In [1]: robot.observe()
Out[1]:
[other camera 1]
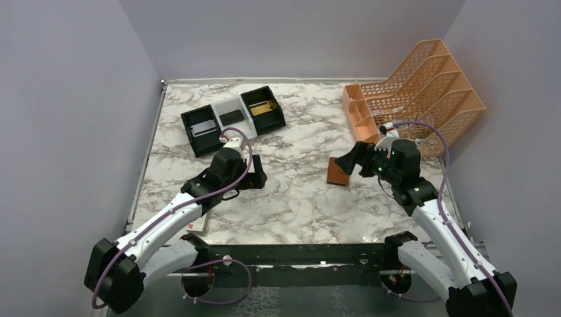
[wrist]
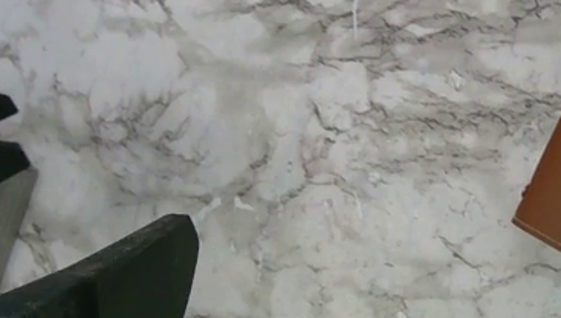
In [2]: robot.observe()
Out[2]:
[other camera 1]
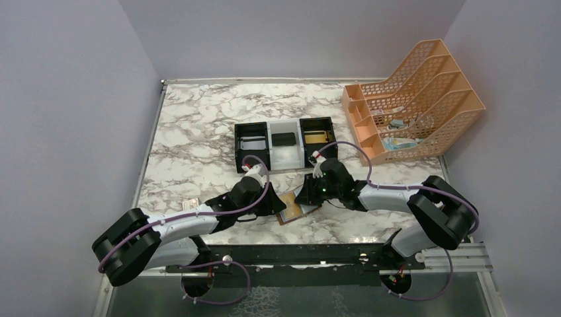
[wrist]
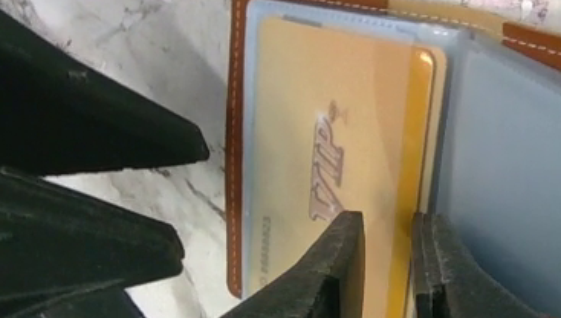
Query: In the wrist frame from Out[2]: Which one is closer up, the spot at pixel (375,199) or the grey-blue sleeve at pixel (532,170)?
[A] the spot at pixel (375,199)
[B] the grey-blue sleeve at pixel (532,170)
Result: B
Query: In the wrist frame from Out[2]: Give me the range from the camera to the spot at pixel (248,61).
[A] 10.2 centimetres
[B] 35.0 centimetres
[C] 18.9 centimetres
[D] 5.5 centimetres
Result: C
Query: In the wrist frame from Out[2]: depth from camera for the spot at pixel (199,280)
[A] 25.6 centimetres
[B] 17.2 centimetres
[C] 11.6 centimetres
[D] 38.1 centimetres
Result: A
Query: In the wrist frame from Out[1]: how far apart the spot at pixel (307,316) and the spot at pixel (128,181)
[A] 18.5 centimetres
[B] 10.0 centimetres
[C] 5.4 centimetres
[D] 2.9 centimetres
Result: A
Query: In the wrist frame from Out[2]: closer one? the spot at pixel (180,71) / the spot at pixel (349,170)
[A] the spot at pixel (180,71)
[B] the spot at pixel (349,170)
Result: B
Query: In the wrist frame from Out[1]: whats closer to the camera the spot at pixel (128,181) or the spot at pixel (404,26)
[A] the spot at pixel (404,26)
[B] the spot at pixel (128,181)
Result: A
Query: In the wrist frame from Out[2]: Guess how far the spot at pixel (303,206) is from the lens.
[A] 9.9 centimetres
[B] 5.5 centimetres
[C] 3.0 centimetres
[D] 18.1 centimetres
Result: D
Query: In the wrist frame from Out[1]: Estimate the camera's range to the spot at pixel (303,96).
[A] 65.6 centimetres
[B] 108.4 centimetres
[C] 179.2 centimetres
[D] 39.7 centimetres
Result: D
